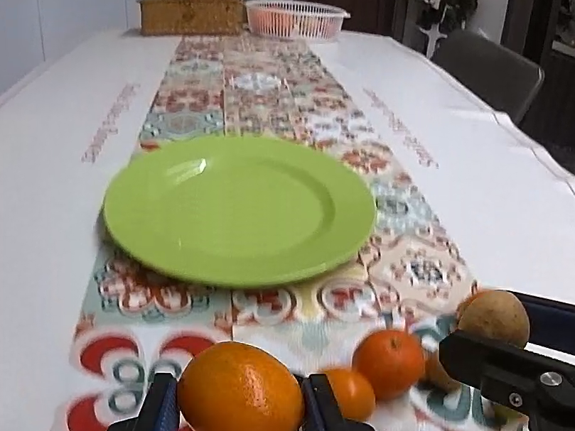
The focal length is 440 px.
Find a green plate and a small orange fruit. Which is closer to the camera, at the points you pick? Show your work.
Green plate: at (218, 210), depth: about 35.4 cm
Small orange fruit: at (238, 395), depth: about 10.4 cm
Depths: 10.4 < 35.4
Closer to the camera: small orange fruit
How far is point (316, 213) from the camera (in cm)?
35.4
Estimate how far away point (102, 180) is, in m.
0.40
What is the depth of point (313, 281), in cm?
30.1
